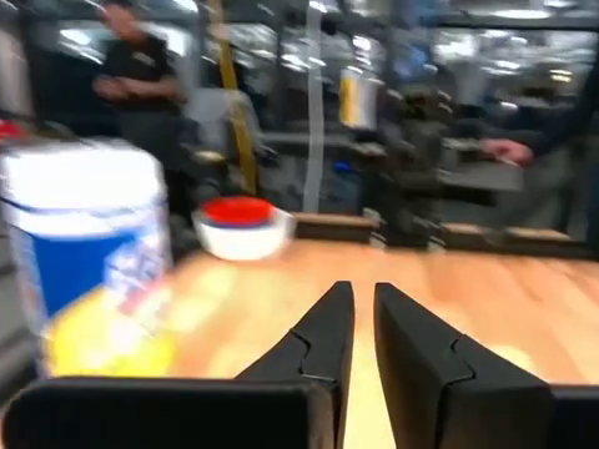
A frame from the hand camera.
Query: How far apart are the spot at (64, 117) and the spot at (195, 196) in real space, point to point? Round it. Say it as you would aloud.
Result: One hundred forty-two centimetres.
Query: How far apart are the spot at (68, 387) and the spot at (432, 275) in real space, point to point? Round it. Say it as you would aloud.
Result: Sixty-five centimetres.
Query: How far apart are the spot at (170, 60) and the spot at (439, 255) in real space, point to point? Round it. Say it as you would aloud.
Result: Three hundred sixteen centimetres.
